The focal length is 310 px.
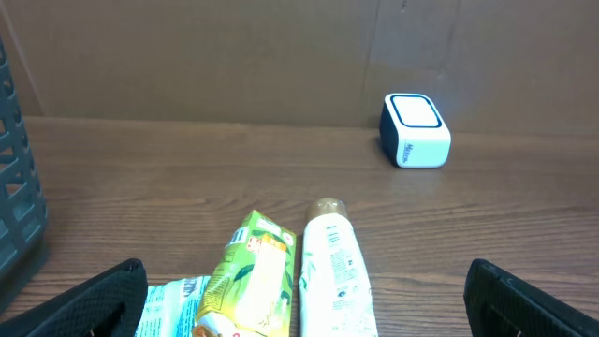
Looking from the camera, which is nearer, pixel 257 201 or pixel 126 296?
pixel 126 296

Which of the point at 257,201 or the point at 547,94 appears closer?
the point at 257,201

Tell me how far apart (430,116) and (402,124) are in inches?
2.38

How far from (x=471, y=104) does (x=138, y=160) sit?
634 millimetres

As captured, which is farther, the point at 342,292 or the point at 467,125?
the point at 467,125

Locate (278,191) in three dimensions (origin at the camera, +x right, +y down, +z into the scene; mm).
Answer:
(-31, 31, 422)

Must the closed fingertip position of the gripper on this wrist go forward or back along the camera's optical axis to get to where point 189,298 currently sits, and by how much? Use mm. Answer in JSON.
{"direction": "forward", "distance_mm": 147}

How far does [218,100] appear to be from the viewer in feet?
1.988

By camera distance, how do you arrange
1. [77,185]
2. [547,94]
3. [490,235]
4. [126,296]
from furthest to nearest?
[547,94] → [77,185] → [490,235] → [126,296]

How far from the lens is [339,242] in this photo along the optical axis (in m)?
0.276

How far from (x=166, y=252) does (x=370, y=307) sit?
21.3cm

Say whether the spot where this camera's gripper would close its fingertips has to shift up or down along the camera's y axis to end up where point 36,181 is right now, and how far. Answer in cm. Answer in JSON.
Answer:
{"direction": "up", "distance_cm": 2.3}

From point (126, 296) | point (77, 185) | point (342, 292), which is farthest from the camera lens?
point (77, 185)

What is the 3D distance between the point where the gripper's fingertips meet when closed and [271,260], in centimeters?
17.0

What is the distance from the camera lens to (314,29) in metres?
0.545

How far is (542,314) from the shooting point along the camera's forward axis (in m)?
0.063

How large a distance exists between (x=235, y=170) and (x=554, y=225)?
0.442 m

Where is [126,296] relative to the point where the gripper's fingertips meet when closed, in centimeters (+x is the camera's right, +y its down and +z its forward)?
(-4.8, 0.2, -1.0)

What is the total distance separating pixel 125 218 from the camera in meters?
0.357

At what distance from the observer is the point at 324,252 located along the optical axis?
275 millimetres

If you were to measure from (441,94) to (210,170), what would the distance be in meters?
0.472

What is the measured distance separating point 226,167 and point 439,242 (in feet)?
1.025

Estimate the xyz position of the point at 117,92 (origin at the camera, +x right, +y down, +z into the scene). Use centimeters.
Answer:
(-36.0, -15.2, 59.4)

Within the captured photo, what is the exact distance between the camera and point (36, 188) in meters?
0.270

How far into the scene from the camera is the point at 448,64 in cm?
58.0

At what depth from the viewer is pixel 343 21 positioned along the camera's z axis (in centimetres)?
54.0

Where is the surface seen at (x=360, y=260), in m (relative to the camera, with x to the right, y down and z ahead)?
(0.052, 0.079, 0.261)
